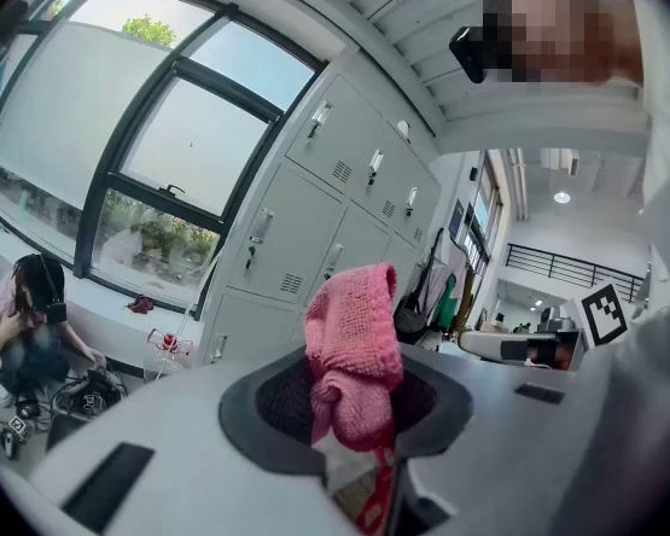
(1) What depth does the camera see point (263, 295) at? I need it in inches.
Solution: Approximately 23.6 in.
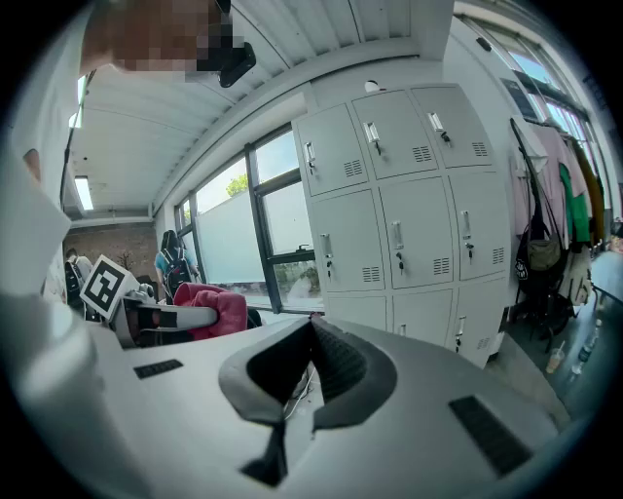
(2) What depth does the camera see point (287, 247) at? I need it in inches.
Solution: Approximately 62.5 in.
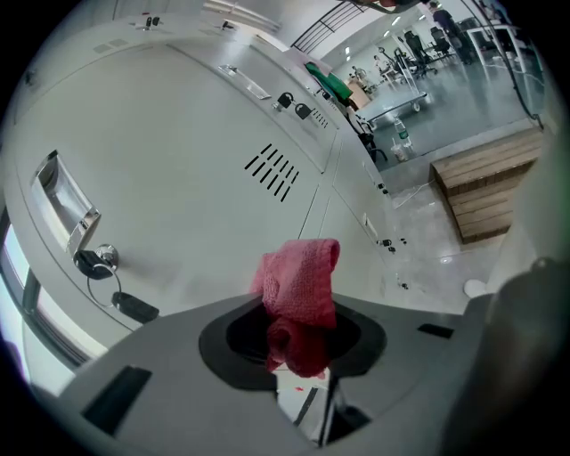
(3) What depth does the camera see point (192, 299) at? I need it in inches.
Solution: Approximately 3.2 in.
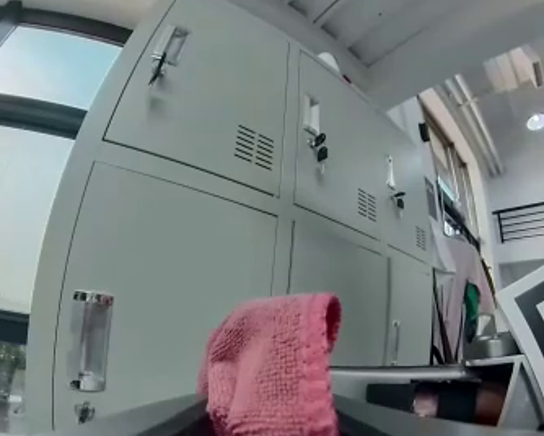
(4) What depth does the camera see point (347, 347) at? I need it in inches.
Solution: Approximately 16.1 in.
